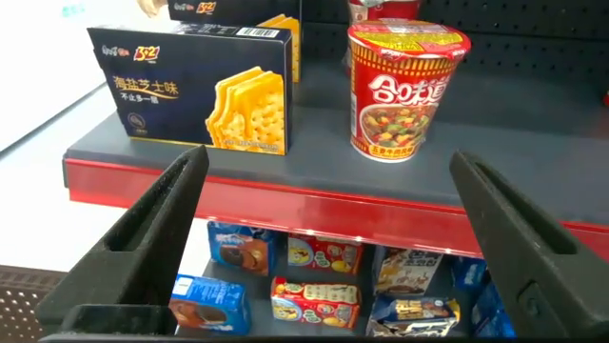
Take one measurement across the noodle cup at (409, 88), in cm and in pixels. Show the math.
True size: about 13.7 cm
Edge pixels: (409, 20), (409, 157)
Size in the image = 157 - 20 = 137 px
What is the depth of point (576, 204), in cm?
28.2
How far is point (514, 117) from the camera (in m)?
0.404
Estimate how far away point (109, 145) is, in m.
0.353
